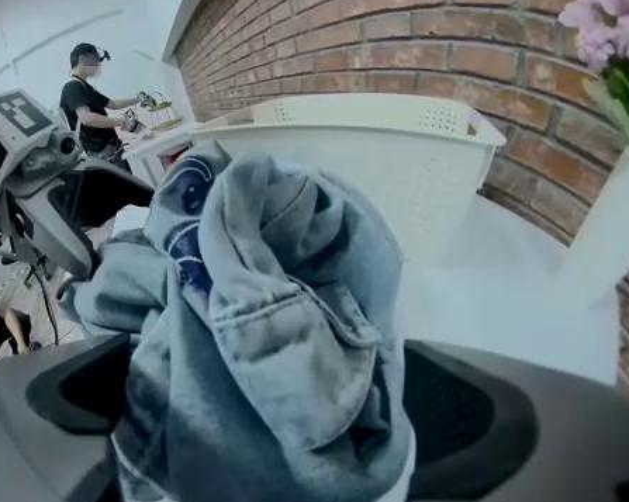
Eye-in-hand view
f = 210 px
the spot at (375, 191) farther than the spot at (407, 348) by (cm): 10
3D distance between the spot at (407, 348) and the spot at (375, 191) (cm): 14
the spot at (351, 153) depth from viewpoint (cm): 17
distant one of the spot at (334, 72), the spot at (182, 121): spot at (182, 121)
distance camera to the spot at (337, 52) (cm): 41
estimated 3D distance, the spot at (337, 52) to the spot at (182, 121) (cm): 166
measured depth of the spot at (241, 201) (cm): 10
